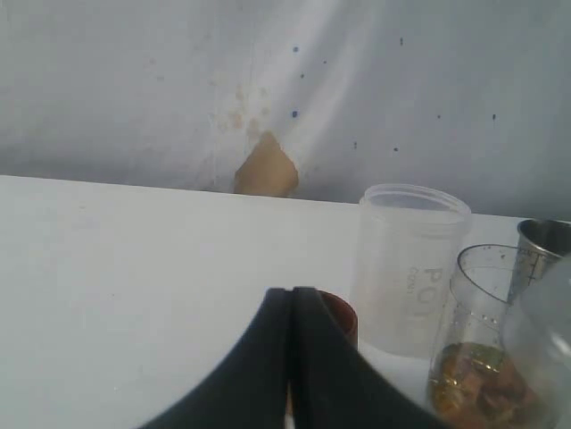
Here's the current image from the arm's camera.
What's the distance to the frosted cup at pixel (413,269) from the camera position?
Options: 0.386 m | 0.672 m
0.386 m
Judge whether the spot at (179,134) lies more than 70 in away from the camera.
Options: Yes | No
No
